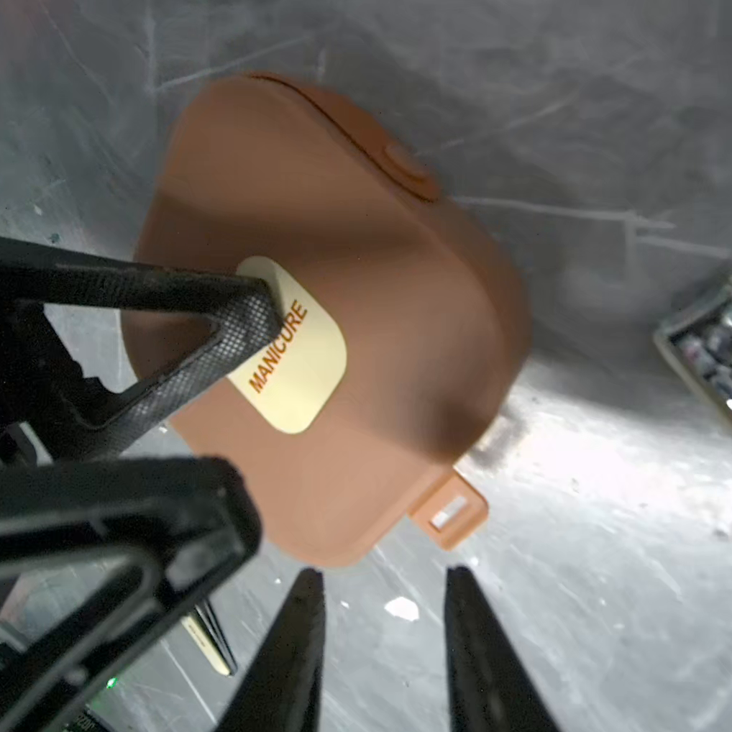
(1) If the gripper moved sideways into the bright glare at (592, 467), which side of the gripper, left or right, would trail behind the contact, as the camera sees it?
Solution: left
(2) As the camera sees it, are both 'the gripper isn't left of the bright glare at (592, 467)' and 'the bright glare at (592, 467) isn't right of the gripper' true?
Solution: no
